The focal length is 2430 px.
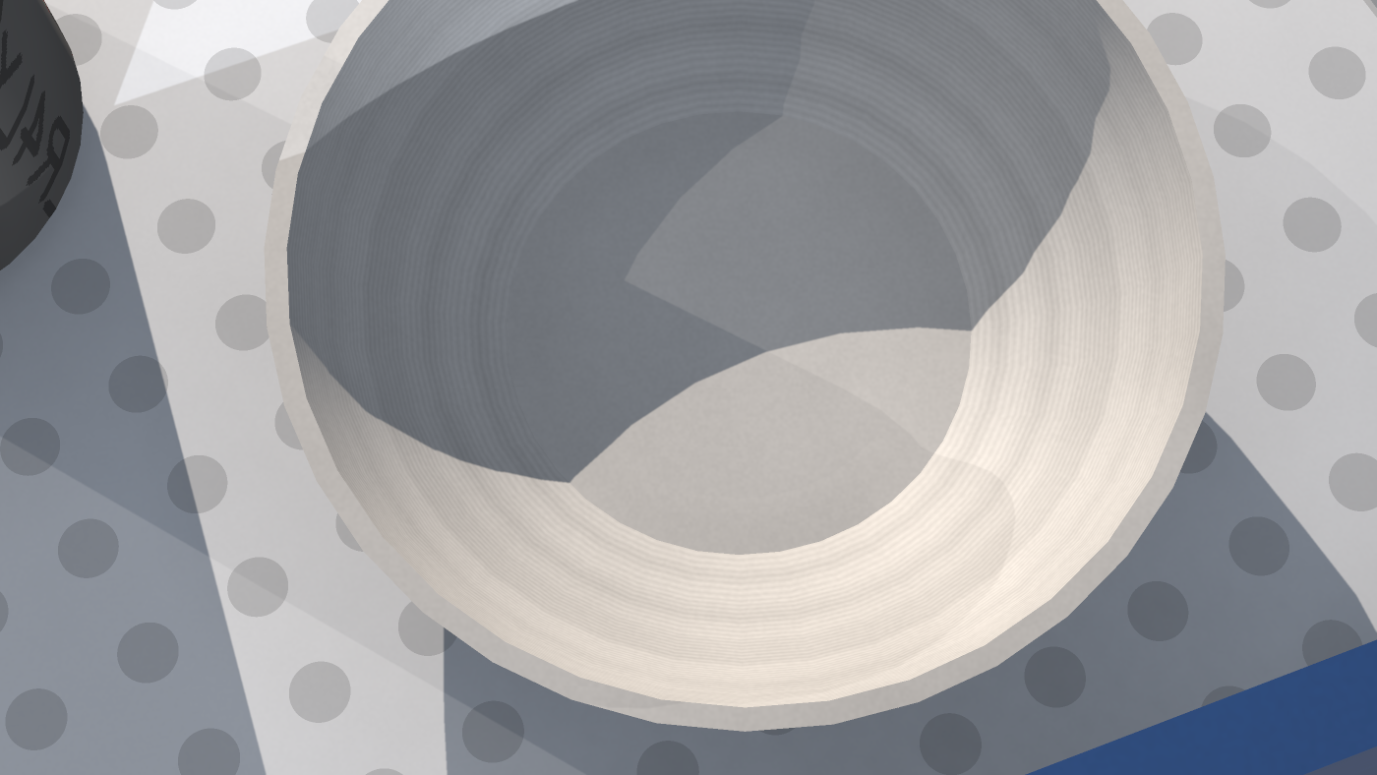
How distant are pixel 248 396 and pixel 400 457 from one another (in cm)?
3.6

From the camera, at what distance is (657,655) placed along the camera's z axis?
1.054 ft

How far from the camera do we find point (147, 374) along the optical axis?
1.161 feet

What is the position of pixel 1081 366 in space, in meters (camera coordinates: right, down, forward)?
(0.055, -0.003, 0.338)

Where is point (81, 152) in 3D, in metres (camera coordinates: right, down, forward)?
(-0.091, -0.035, 0.364)

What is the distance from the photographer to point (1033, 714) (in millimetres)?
340

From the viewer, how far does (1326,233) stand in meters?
0.36

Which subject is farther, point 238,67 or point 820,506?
point 238,67

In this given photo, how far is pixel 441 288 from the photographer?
0.35m

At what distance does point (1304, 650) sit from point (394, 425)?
132 mm

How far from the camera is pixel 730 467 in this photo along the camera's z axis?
1.135 ft

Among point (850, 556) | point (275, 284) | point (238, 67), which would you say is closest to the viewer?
point (275, 284)

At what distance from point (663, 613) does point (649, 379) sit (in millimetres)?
37

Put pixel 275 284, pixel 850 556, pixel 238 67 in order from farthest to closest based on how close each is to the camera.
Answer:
1. pixel 238 67
2. pixel 850 556
3. pixel 275 284

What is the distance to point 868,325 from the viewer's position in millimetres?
352

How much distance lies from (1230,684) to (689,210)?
0.10 metres

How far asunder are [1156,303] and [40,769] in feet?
0.55

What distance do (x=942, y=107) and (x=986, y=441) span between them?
50 millimetres

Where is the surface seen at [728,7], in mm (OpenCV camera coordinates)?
(6, -56, 356)

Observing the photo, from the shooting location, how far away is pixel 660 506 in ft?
1.13

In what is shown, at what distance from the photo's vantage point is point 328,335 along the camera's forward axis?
326 millimetres

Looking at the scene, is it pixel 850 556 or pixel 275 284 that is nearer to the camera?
pixel 275 284
